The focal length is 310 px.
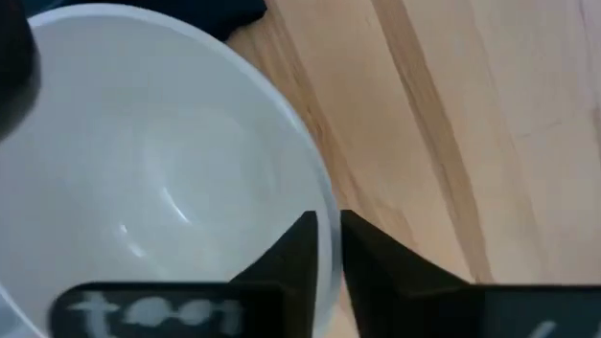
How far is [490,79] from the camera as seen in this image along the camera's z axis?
0.160 meters

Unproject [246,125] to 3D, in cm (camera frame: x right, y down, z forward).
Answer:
(-2.6, -2.1, 15.3)

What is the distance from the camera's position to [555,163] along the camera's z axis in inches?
6.65

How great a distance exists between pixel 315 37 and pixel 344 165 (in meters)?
0.070

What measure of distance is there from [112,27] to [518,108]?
18.8cm

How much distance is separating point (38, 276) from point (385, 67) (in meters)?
0.192

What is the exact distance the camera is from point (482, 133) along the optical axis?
16.7cm

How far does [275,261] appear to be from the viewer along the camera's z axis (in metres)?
0.068

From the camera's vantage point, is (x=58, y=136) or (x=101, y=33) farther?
(x=58, y=136)

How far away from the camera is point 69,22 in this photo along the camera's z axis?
3.92 inches

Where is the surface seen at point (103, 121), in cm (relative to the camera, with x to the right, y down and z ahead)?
(-9.2, -2.2, 14.5)

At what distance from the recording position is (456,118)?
0.166 metres

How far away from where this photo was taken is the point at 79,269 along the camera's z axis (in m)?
0.150

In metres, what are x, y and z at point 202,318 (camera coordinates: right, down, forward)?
(-0.011, 0.017, 0.036)

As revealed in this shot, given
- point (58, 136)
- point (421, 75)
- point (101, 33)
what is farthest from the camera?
point (421, 75)

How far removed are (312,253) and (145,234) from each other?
0.422 feet

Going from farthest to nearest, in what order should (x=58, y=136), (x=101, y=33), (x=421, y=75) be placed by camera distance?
(x=421, y=75), (x=58, y=136), (x=101, y=33)

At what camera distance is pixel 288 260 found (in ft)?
0.225

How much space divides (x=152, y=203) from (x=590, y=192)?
245 mm

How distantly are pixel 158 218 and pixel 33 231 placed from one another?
0.053 meters

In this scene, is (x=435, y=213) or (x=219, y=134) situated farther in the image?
(x=435, y=213)

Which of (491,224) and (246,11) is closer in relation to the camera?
(246,11)

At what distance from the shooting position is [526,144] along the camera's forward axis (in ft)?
0.548
